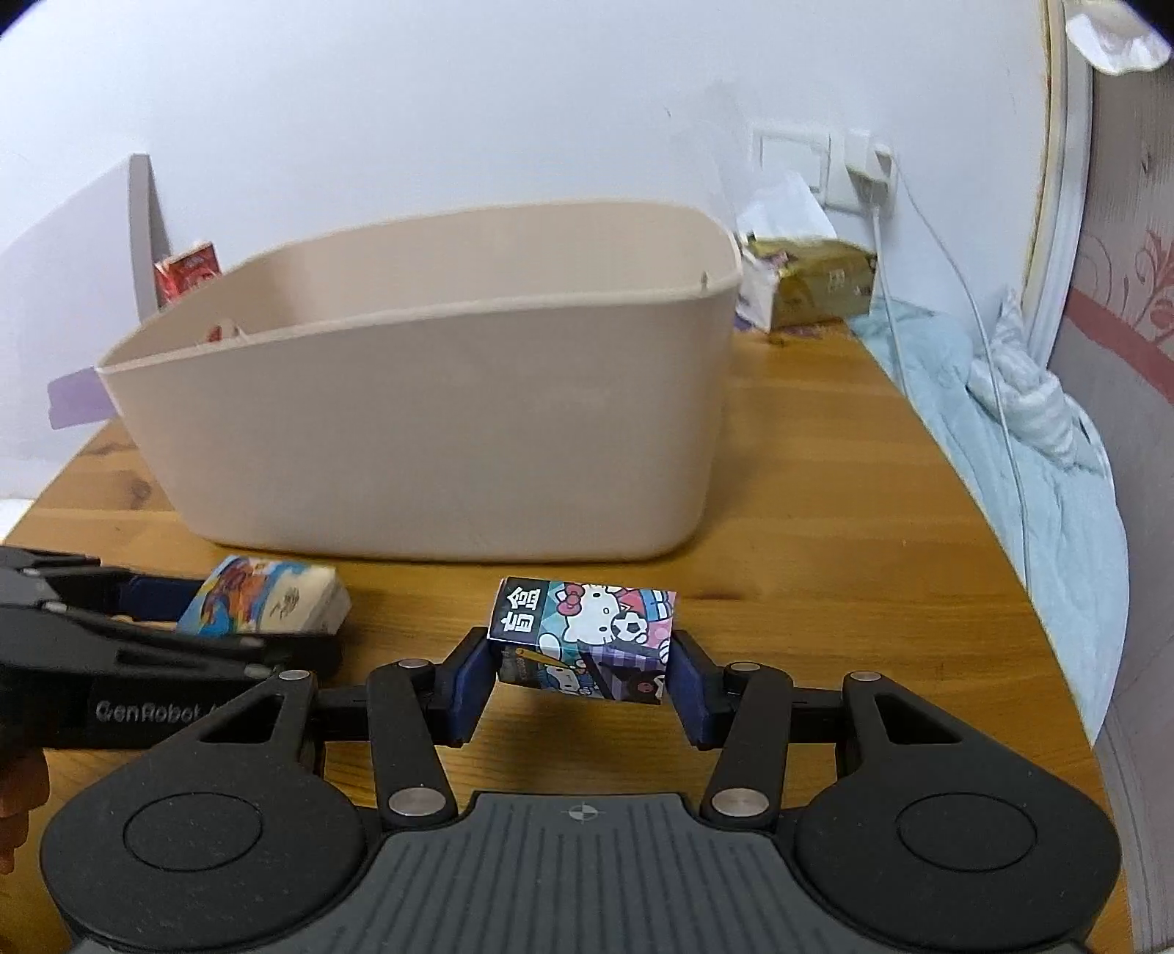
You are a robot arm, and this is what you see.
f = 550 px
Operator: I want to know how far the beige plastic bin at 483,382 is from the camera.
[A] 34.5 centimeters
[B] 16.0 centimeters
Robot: B
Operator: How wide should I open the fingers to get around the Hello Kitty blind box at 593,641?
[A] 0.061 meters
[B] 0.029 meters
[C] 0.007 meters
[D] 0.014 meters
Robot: B
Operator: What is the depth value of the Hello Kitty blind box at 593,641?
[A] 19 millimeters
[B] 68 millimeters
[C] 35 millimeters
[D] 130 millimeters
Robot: D
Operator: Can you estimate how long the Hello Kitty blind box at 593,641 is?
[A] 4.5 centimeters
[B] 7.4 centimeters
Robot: A
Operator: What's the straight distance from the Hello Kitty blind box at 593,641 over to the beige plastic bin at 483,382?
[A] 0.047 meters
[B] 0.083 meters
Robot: B
